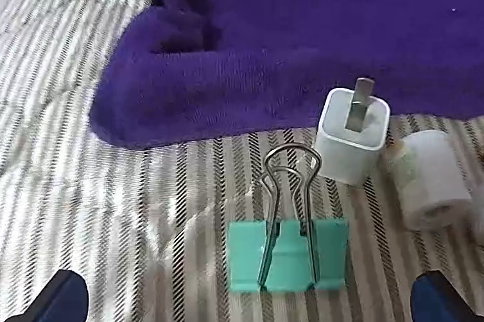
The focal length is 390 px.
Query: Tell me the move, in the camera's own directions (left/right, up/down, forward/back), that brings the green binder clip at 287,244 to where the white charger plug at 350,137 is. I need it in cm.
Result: 2.5 cm right; 3.8 cm up; 1.1 cm forward
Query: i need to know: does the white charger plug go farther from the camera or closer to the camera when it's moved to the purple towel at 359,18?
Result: farther
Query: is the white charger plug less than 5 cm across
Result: yep
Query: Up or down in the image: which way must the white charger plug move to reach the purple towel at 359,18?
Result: up
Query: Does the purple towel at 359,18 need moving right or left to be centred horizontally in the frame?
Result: left
